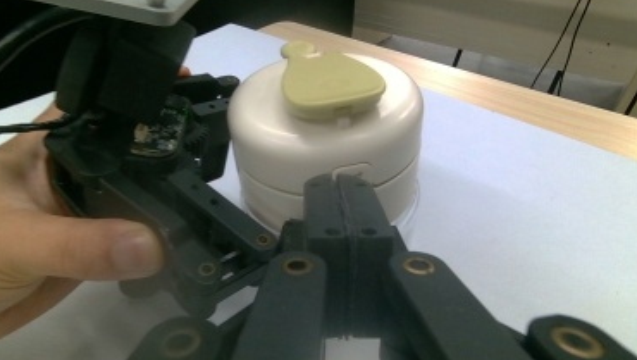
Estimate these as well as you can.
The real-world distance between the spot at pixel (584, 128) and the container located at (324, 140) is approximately 340mm.
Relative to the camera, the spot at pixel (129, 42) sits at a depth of 112mm.
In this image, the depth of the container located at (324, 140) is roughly 119mm.
